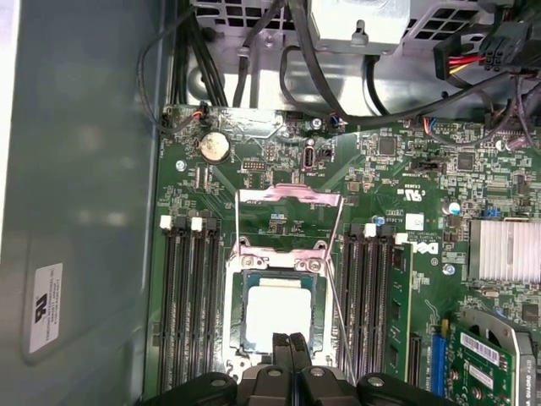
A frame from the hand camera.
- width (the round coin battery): 0.020 m.
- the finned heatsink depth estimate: 0.230 m.
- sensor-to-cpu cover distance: 0.236 m.
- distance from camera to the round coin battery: 0.232 m.
